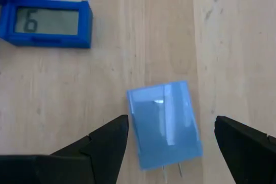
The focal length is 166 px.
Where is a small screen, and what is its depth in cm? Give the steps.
Location: (47, 23)
Opposite edges: (16, 19), (77, 22)
Apparent size = √((77 − 16)² + (22 − 19)²) = 61 px
Real size ≈ 4.4 cm
Distance = focal length × real size / apparent size = 166 × 4.4 / 61 = 12.0 cm
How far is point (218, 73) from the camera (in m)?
0.145
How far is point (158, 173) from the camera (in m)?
0.128
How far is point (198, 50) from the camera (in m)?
0.146
